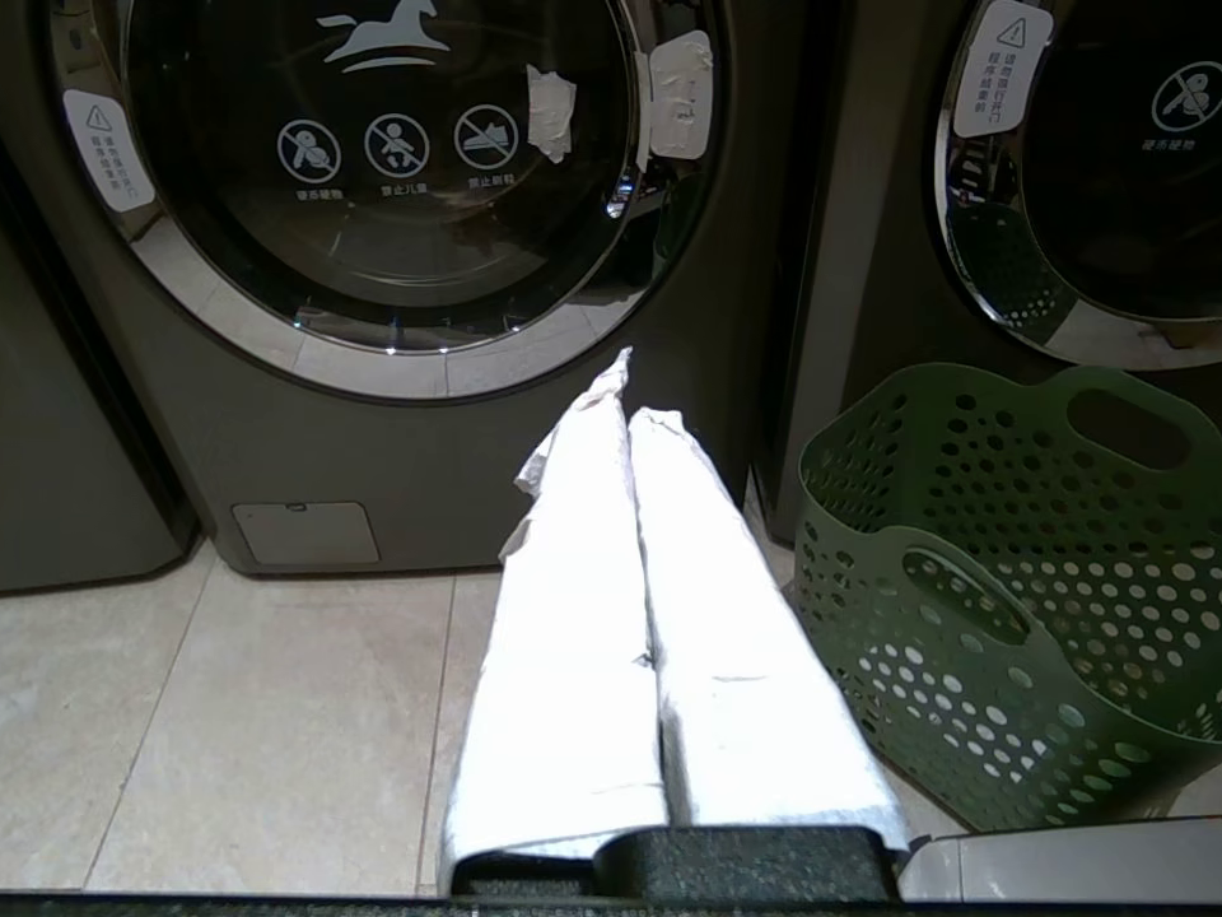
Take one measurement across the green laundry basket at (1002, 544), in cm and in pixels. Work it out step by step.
Actual size ≈ 40.7 cm
Edge pixels: (863, 400), (1215, 764)
Apparent size = sqrt((1215 - 863)^2 + (764 - 400)^2) = 506 px
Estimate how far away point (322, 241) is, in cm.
76.8
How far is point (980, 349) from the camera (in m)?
0.82
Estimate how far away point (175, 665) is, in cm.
102.4
